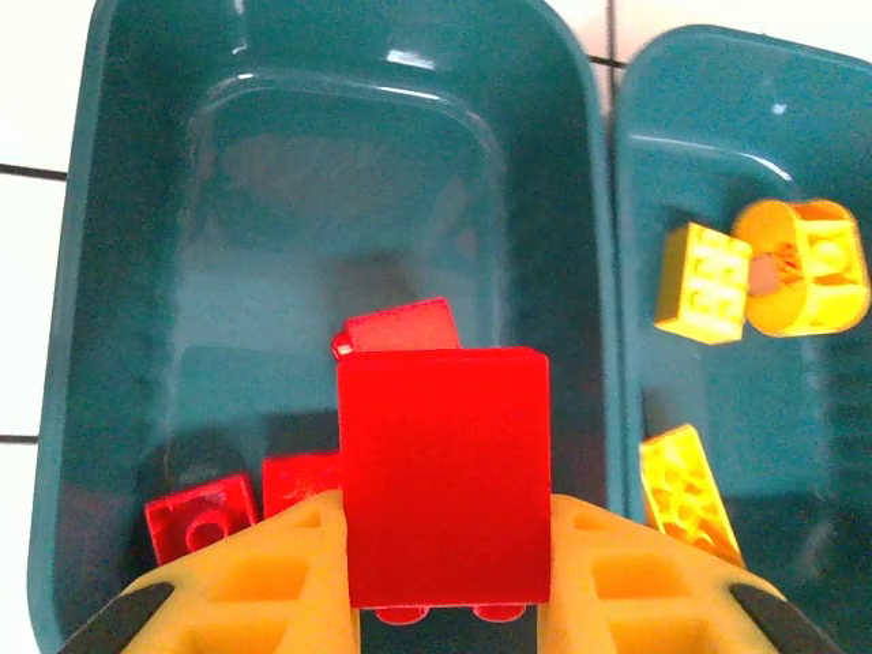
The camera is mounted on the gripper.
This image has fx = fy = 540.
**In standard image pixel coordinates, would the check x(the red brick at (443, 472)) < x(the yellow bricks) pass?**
yes

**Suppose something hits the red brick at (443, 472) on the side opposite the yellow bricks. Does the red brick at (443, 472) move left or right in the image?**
right

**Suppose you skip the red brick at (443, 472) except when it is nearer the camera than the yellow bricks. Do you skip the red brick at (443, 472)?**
no

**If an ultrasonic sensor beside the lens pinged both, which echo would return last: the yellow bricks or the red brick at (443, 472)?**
the yellow bricks

